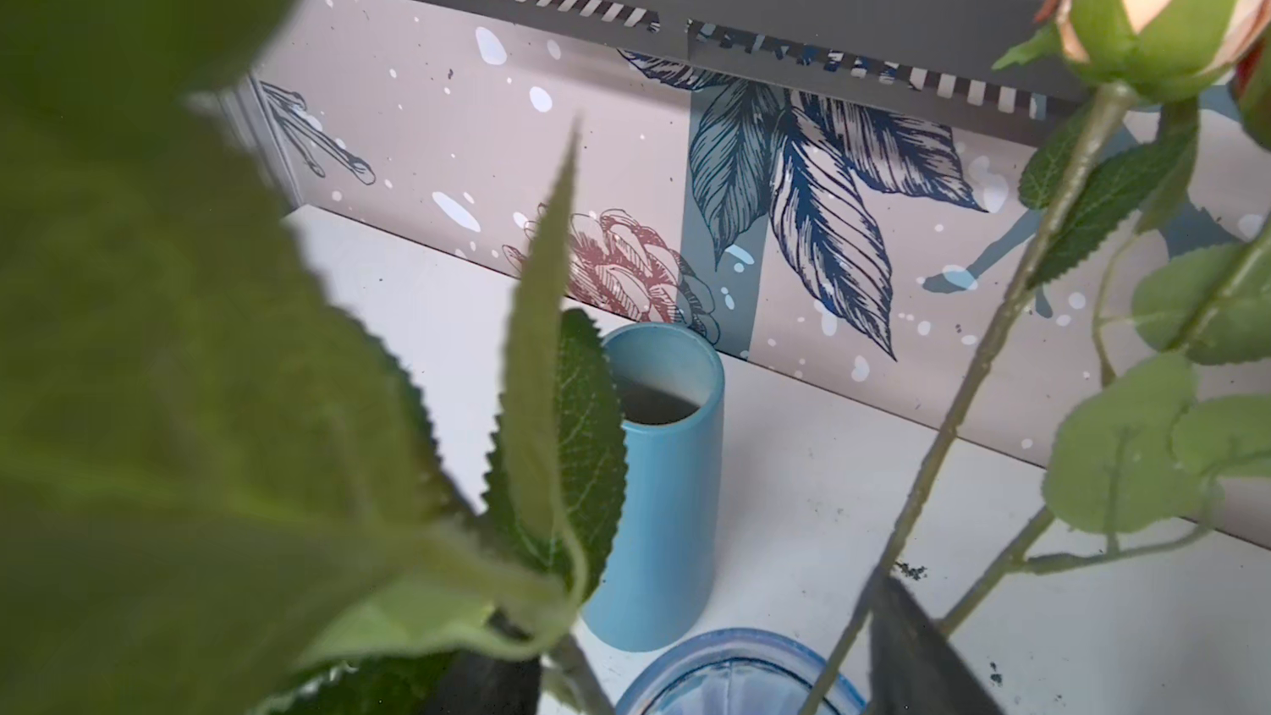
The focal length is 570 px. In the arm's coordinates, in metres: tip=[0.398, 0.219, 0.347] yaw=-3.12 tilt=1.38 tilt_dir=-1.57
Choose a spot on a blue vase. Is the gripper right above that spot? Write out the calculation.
Blue vase: at (652, 596)
Going straight down, the gripper lands: below the image
Error right in the image ≈ -0.012 m
Error up in the image ≈ 0.113 m
Image right, in the arm's axes = (cos(yaw), sin(yaw)) = (cos(-3.12), sin(-3.12)) = (-1.000, -0.022)
Image up, in the arm's axes = (-sin(yaw), cos(yaw)) = (0.022, -1.000)
Move = error right × image right + error up × image up = -0.012 × (-1.000, -0.022) + 0.113 × (0.022, -1.000) = (0.014, -0.113) m
Target = tip + move = (0.398, 0.219) + (0.014, -0.113) = (0.412, 0.106) m
Length of the move = √(0.014² + (-0.113)²) = 0.114 m
Lined up (within 0.02 m)? 0.114 ≥ 0.02, so no
